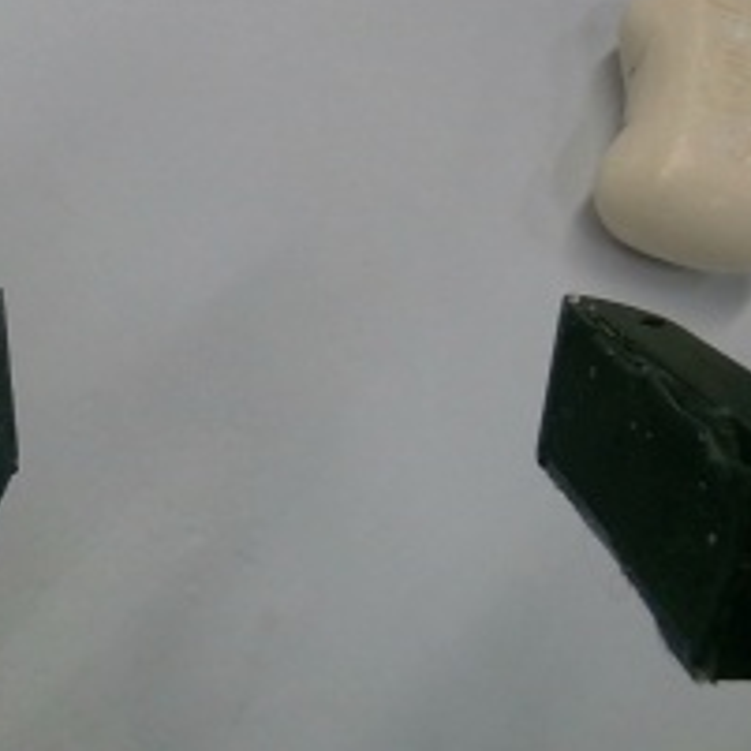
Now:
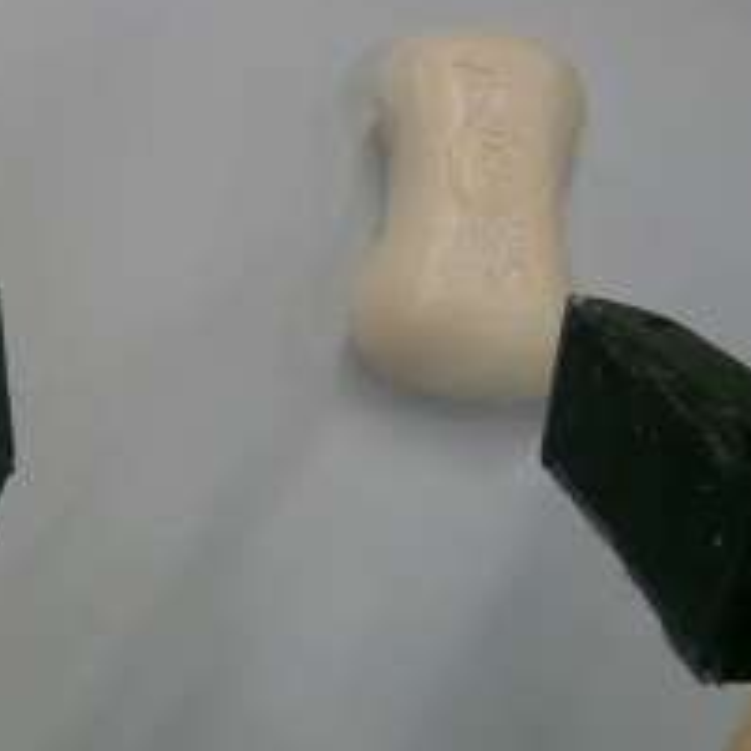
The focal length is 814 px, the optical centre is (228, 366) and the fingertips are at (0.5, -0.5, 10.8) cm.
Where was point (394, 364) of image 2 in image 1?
[638, 218]
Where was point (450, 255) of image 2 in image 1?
[699, 137]
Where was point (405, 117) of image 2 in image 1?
[657, 38]
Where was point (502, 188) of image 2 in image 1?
[741, 96]
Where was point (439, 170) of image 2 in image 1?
[689, 74]
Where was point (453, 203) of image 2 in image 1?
[702, 99]
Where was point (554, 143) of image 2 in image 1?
out of view
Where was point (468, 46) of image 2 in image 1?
out of view
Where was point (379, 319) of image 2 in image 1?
[631, 179]
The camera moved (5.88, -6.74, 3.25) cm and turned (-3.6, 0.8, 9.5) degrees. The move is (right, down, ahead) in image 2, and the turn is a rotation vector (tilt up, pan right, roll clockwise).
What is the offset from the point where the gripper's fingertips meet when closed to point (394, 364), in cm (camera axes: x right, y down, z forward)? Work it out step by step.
Same point in image 1: (638, 218)
Lens distortion: small
Corrected for the turn = (638, 218) rotated by (3.6, -0.8, -9.5) degrees = (596, 100)
Shift in y = 100 - 364 = -264 px
Pixels from centre = 100 - 366 = -266 px
Depth = (focal length * move down - pixels from centre * move ahead) / shift = (814 * (-6.74) - (-266) * 3.25) / (-264) = (-5486.36 - (-864.5)) / (-264) = -4621.86 / (-264) = 17.5 cm
Right of the camera = (x - centre x) * depth / focal length = (394 - 228) * 17.5 / 814 = 3.6 cm
Down from the camera = (y - centre y) * depth / focal length = (364 - 366) * 17.5 / 814 = 0.0 cm
From the fingertips = (right, down, depth) - fingertips = (3.6, 0.0, 17.5) - (0.5, -0.5, 10.8) = (3.1, 0.5, 6.7) cm
If I closed now, would that point be between the fingertips? no
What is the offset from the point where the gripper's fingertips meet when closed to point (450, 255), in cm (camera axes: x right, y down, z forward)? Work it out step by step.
Same point in image 1: (699, 137)
Lens distortion: small
Corrected for the turn = (699, 137) rotated by (3.6, -0.8, -9.5) degrees = (646, 7)
Shift in y = 7 - 255 = -248 px
Pixels from centre = 7 - 366 = -359 px
Depth = (focal length * move down - pixels from centre * move ahead) / shift = (814 * (-6.74) - (-359) * 3.25) / (-248) = (-5486.36 - (-1166.75)) / (-248) = -4319.61 / (-248) = 17.4 cm
Right of the camera = (x - centre x) * depth / focal length = (450 - 228) * 17.4 / 814 = 4.7 cm
Down from the camera = (y - centre y) * depth / focal length = (255 - 366) * 17.4 / 814 = -2.4 cm
From the fingertips = (right, down, depth) - fingertips = (4.7, -2.4, 17.4) - (0.5, -0.5, 10.8) = (4.2, -1.9, 6.6) cm
If I closed now, would that point be between the fingertips? no
